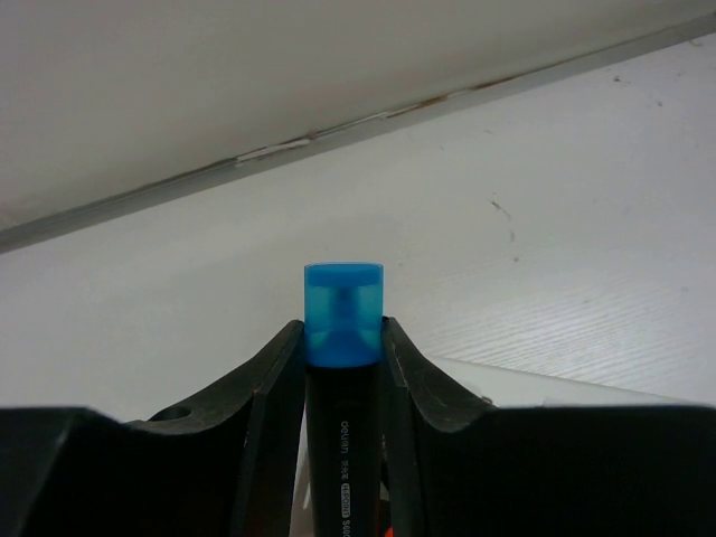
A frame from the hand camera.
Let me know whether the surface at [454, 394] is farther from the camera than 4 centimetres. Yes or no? Yes
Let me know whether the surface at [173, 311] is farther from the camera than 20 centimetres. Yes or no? Yes
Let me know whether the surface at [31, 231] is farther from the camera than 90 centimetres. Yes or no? No
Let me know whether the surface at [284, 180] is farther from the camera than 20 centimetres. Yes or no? Yes
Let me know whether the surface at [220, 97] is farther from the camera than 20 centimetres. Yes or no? Yes
